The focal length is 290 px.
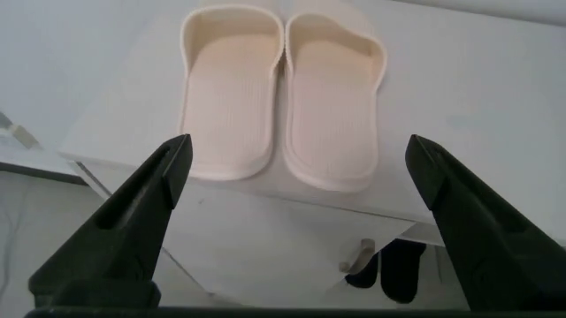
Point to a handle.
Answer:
[362,260]

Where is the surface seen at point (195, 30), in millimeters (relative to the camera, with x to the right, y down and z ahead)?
(-99, -151, 337)

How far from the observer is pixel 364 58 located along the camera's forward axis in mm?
338

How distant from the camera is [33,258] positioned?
0.904 m

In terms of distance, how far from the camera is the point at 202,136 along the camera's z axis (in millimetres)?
253

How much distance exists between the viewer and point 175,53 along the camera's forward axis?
12.76 inches

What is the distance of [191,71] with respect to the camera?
31.0 centimetres

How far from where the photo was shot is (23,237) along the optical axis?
3.075 feet

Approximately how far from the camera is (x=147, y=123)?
267 mm

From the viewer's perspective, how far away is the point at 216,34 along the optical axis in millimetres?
351
